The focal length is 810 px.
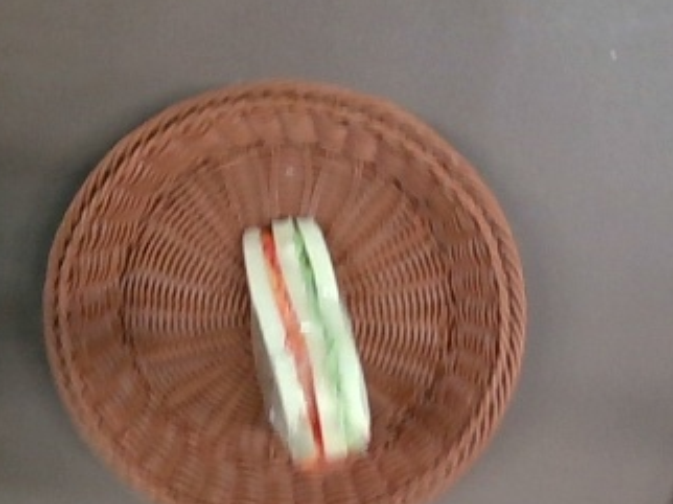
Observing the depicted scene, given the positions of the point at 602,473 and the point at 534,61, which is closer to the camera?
the point at 534,61

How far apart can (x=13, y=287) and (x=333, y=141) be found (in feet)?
0.772

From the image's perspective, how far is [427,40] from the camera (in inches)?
20.05

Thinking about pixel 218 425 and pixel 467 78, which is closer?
pixel 467 78

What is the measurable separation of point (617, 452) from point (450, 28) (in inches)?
12.29

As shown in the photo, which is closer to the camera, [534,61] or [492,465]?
[534,61]

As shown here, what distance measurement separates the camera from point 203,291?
0.530m

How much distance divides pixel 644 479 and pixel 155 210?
0.391 metres

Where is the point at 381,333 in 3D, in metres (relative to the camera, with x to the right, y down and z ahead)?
(0.029, 0.055, 0.534)

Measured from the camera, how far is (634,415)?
0.563 metres

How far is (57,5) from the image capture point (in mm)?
501

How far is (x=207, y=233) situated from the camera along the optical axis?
522mm

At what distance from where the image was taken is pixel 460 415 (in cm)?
51.7

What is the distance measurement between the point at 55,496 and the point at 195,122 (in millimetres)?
296

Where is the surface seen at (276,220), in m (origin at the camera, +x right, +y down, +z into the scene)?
(-0.038, -0.019, 0.520)

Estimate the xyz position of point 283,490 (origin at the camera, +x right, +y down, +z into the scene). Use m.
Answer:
(-0.036, 0.161, 0.535)

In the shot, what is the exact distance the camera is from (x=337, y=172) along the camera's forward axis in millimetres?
515

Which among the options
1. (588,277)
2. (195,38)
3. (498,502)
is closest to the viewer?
(195,38)

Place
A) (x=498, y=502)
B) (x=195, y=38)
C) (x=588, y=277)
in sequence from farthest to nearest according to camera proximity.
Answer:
(x=498, y=502), (x=588, y=277), (x=195, y=38)

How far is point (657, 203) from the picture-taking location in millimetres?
532

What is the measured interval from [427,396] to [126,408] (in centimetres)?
20.1

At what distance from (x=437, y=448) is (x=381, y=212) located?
157 mm

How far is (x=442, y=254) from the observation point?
1.720 ft
